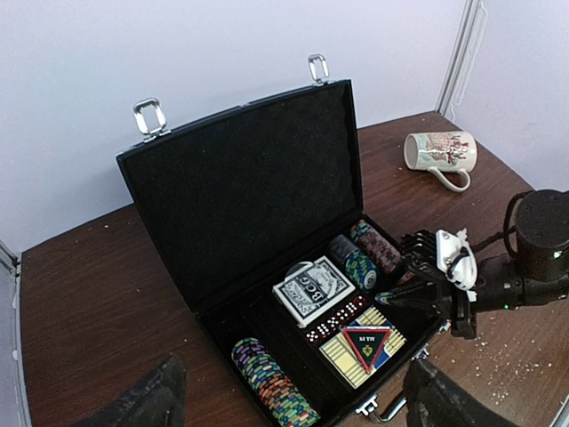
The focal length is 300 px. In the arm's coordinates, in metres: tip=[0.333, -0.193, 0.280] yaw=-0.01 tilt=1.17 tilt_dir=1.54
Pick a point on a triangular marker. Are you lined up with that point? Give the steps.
Triangular marker: at (366, 340)
Where the gripper would land if it went straight down: (284, 425)
Error right in the image ≈ 0.095 m
Error up in the image ≈ 0.098 m
Image right, in the arm's axes = (cos(yaw), sin(yaw)) = (cos(-0.01), sin(-0.01)) = (1.000, -0.010)
Image up, in the arm's axes = (-sin(yaw), cos(yaw)) = (0.010, 1.000)
Move = error right × image right + error up × image up = 0.095 × (1.000, -0.010) + 0.098 × (0.010, 1.000) = (0.096, 0.097) m
Goal = tip + move = (0.333, -0.193) + (0.096, 0.097) = (0.429, -0.096) m
Length of the move = √(0.096² + 0.097²) = 0.136 m
Lined up (within 0.02 m)? 0.136 ≥ 0.02, so no
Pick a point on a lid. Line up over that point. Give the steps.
Lid: at (234, 186)
Where the gripper would land if it went straight down: (284, 425)
Error right in the image ≈ -0.064 m
Error up in the image ≈ 0.227 m
Image right, in the arm's axes = (cos(yaw), sin(yaw)) = (cos(-0.01), sin(-0.01)) = (1.000, -0.010)
Image up, in the arm's axes = (-sin(yaw), cos(yaw)) = (0.010, 1.000)
Move = error right × image right + error up × image up = -0.064 × (1.000, -0.010) + 0.227 × (0.010, 1.000) = (-0.062, 0.228) m
Goal = tip + move = (0.333, -0.193) + (-0.062, 0.228) = (0.271, 0.035) m
Length of the move = √((-0.062)² + 0.228²) = 0.236 m
Lined up before moving (within 0.02 m)? 0.236 ≥ 0.02, so no
